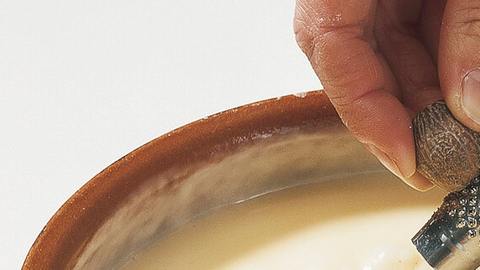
Does the nutmeg located at (447, 147) fit in 3 cm of space side to side? (Y/N)
Answer:
Y
What distance is the nutmeg located at (447, 147) from the camera at in centimeters?
Answer:
about 53.6 cm
